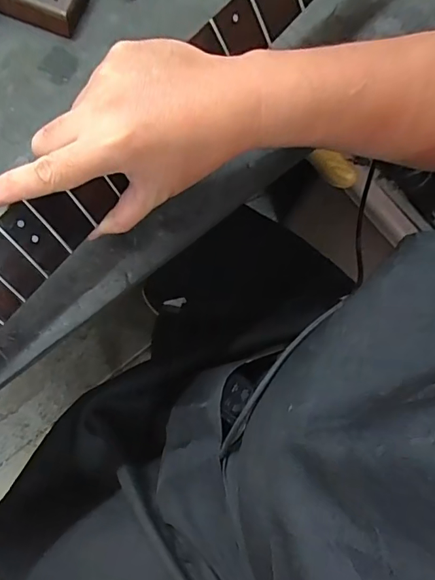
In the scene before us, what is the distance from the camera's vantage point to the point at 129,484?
472 millimetres

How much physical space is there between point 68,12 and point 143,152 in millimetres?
207

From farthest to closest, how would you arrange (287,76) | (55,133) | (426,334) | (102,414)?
(102,414) → (287,76) → (55,133) → (426,334)

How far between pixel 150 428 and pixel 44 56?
0.419 metres

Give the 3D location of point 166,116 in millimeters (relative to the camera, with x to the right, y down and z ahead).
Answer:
(-35, -106, 287)

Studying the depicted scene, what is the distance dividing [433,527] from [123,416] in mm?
413

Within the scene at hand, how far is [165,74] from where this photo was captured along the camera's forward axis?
0.294 m

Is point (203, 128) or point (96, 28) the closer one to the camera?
point (203, 128)

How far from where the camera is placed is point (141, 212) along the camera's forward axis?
328 millimetres

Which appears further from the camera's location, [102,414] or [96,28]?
[102,414]

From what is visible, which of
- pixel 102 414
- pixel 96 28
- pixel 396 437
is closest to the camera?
pixel 396 437

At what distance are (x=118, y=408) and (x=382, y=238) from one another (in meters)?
0.571

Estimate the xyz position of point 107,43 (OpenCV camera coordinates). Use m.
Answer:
(-0.107, -0.225, 0.425)

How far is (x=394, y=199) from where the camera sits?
833 millimetres

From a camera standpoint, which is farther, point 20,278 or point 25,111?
point 25,111

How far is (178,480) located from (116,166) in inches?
12.69

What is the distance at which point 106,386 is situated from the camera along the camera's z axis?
53.8cm

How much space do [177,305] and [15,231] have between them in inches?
12.99

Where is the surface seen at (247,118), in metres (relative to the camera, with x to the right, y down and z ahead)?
(0.015, -0.108, 0.310)

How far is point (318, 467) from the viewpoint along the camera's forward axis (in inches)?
9.79

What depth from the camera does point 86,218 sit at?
1.053 ft

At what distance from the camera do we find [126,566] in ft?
1.482

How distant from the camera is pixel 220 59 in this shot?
0.319 meters
